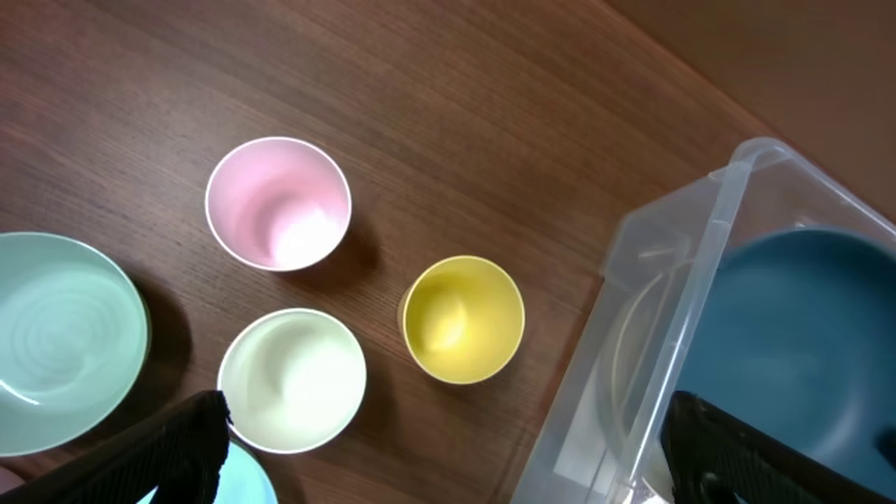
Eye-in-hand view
So how far away from us is the green bowl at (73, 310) in this picture? approximately 29.0 centimeters
how far is the pink cup off the gripper centerline, left or right? left: 12.3 centimeters
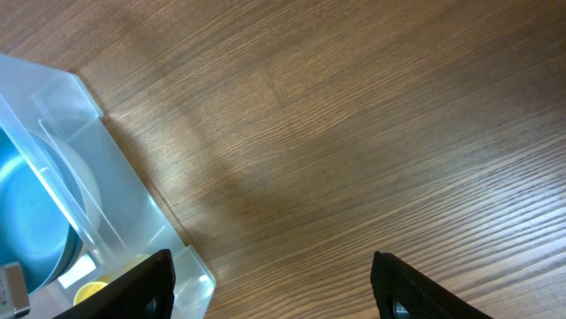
So how far away from us is the container at (49, 110) in this picture? approximately 28.9 centimeters
how far is the container at (49, 110) off the gripper centerline, left or right? left: 23.6 centimeters
